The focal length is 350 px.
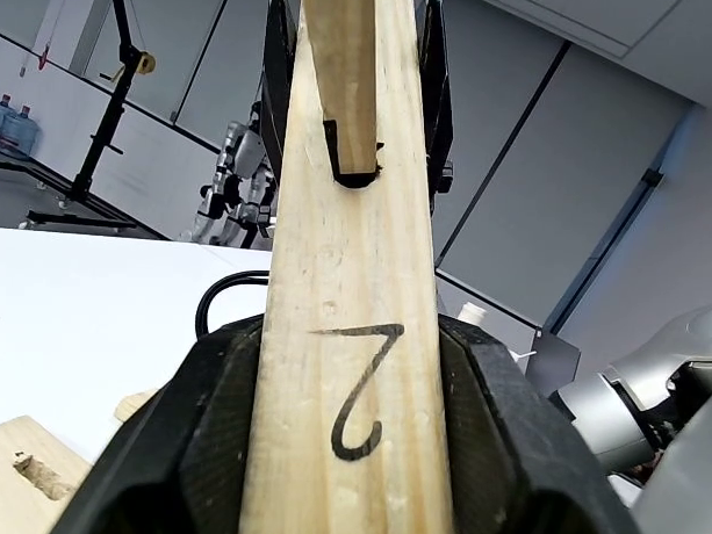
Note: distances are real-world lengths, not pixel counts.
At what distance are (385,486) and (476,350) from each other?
0.032 meters

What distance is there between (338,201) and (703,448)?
21.2 cm

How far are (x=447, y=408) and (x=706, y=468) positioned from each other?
0.575ft

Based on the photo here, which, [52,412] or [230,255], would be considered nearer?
[52,412]

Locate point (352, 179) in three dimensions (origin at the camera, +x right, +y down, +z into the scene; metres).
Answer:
(-0.001, -0.023, 0.097)

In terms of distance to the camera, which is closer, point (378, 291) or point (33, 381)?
point (378, 291)

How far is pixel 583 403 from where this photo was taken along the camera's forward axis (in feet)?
0.799

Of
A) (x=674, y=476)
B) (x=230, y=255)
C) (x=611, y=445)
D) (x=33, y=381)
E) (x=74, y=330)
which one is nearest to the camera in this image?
(x=674, y=476)

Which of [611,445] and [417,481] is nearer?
[417,481]

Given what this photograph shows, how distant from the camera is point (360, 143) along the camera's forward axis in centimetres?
9.0

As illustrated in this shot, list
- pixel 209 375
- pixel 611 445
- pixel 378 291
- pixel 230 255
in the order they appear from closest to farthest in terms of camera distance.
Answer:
pixel 209 375
pixel 378 291
pixel 611 445
pixel 230 255

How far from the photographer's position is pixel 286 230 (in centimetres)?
9.3

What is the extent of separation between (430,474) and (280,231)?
0.066 meters

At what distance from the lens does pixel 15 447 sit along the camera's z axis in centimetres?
20.3

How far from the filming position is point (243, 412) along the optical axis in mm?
66

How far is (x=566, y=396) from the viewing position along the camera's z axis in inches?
10.08

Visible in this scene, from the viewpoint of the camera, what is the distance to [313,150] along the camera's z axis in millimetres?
103

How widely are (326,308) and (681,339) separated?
0.899 ft

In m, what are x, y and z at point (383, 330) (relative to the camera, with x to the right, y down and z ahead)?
(0.006, 0.014, 0.079)

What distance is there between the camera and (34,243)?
49.0cm

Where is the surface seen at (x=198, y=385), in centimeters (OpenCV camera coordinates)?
(-2.7, 2.0, 5.9)

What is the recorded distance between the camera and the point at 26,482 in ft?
0.616

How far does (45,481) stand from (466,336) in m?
0.266
